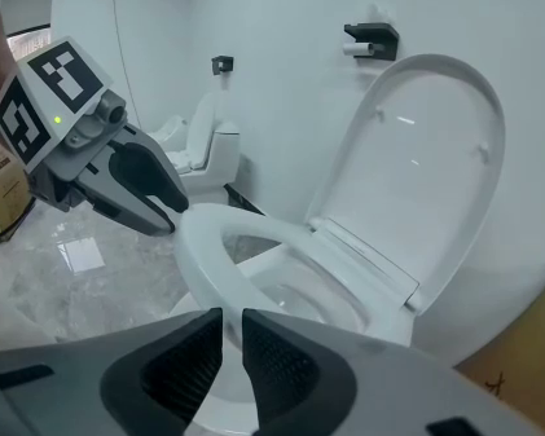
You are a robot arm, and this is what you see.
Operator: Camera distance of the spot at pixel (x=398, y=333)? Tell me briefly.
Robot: 0.37 meters from the camera.
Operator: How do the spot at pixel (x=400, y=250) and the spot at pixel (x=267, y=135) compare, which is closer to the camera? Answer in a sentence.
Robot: The closer one is the spot at pixel (x=400, y=250).
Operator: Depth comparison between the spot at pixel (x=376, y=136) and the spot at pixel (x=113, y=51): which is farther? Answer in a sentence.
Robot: The spot at pixel (x=113, y=51) is deeper.
